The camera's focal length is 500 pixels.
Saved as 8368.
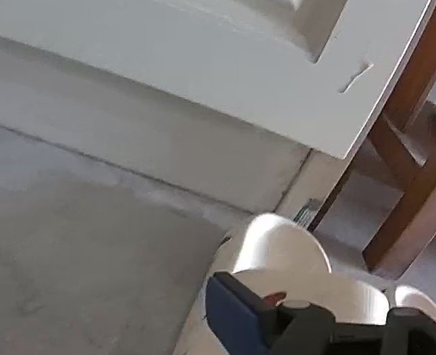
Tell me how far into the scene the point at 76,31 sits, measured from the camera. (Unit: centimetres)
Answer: 30.8 cm
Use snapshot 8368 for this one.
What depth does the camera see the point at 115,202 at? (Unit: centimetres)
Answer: 35.7 cm
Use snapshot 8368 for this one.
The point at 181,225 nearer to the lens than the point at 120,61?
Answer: No
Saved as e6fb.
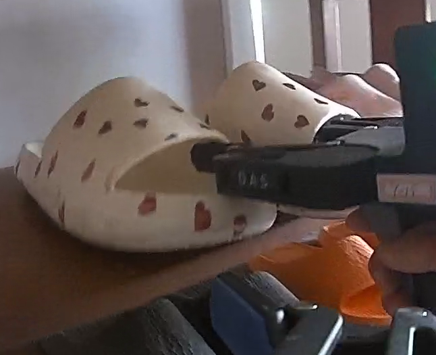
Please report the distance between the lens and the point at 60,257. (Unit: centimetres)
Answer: 28.6 cm
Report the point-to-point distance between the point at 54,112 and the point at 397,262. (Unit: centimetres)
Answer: 48.1 cm
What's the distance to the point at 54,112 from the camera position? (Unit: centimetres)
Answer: 61.2 cm
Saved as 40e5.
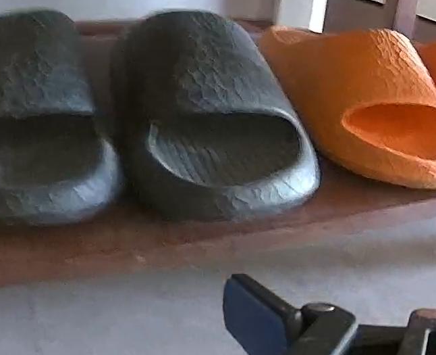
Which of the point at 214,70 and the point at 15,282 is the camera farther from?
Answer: The point at 214,70
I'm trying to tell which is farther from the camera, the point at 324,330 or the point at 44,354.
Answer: The point at 44,354
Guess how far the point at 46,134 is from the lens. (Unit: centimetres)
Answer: 25.7 cm
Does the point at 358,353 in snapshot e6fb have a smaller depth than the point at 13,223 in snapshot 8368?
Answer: Yes
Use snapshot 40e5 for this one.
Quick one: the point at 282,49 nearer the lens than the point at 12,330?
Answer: No
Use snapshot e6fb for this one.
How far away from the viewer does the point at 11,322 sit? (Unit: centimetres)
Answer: 22.3 cm
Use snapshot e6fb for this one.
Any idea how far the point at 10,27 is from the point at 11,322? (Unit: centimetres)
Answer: 44.5 cm
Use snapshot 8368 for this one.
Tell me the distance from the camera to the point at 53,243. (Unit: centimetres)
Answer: 29.8 cm
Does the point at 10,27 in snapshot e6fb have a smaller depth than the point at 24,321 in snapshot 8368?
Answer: No
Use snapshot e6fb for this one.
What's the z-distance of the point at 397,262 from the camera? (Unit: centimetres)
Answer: 26.6 cm
